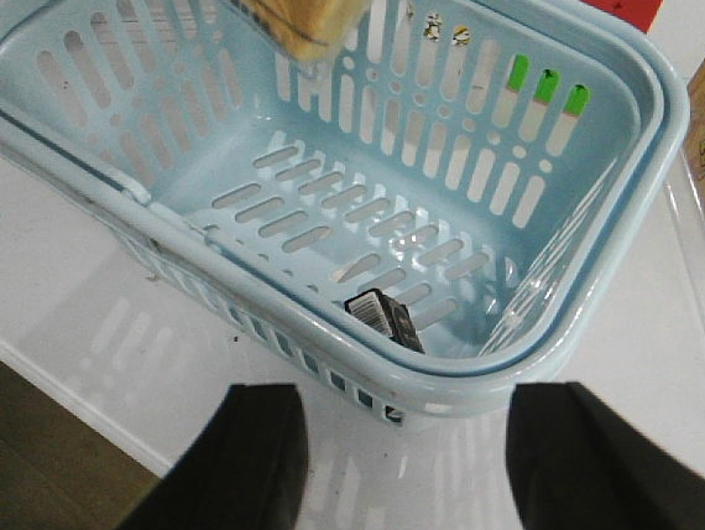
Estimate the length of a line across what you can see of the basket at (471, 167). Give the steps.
True span ≈ 23.7 cm
Opposite edges: (79, 203), (648, 203)
Span in the image = 648 - 79 = 569 px
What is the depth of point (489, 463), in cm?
38.7
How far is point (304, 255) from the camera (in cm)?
44.2
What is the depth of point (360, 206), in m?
0.467
